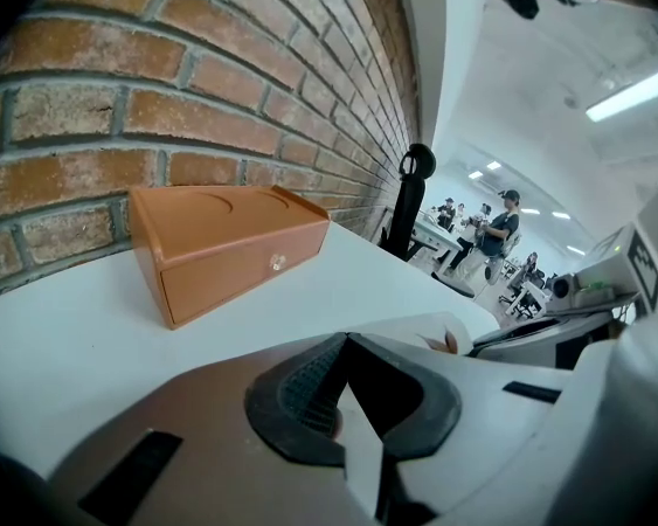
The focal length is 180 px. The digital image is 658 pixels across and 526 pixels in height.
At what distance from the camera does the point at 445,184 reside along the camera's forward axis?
10.153ft

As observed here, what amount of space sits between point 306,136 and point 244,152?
0.15m

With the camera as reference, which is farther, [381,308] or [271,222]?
[381,308]

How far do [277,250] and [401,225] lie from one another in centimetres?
69.9

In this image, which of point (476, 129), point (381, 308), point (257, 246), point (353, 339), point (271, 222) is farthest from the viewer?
point (476, 129)

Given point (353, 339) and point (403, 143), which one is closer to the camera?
point (353, 339)

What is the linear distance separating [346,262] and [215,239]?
0.24m

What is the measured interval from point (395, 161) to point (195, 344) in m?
1.27

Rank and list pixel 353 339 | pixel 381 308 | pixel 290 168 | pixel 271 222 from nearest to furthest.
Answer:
pixel 353 339 < pixel 271 222 < pixel 381 308 < pixel 290 168

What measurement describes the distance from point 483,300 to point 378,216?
2928mm

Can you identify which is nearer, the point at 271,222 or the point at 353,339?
the point at 353,339

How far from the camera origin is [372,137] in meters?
0.55

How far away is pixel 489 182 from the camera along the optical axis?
276.0cm

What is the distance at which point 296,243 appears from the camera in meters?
0.23

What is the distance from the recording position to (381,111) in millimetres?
484

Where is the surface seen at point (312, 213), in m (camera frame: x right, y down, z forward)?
(-0.027, -0.081, 0.280)

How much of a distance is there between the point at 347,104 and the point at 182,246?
18.30 inches

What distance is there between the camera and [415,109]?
0.73m

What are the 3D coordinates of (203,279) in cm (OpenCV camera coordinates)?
(-10.3, 1.5, 13.1)

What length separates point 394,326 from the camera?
22.8cm

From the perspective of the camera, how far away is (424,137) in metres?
1.11

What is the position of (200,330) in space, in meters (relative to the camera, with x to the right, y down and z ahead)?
(-0.114, 0.061, 0.136)

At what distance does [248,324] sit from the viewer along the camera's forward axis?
0.532 ft
